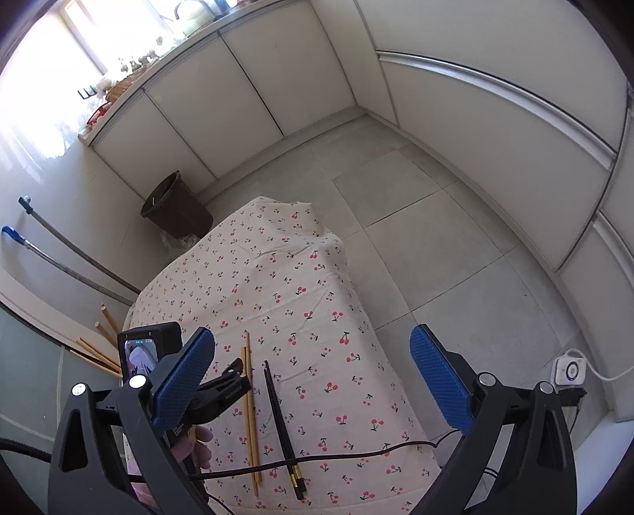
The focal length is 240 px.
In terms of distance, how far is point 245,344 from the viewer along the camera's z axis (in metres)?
0.36

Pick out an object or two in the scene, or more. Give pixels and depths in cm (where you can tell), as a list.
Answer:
- cherry-print tablecloth [277,277]: 40.3 cm
- black cable [356,455]

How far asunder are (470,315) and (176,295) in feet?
2.21

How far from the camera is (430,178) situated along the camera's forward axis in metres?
0.72

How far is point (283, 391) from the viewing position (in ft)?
0.97

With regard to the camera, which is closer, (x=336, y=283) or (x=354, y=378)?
(x=354, y=378)

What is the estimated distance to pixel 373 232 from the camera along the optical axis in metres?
0.70

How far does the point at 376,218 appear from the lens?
0.72m

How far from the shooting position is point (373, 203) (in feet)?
2.48

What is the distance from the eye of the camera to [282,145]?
1114 millimetres

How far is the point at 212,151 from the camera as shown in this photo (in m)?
1.02

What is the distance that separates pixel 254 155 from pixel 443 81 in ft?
3.08

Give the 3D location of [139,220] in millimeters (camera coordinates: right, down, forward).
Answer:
(-858, -208, 977)

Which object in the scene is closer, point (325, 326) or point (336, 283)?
point (325, 326)

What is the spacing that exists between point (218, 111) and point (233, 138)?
15.9cm

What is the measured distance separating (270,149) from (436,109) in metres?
0.83

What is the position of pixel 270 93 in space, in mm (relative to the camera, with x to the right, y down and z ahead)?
(-190, -748, 887)

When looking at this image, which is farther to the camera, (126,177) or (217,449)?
(126,177)
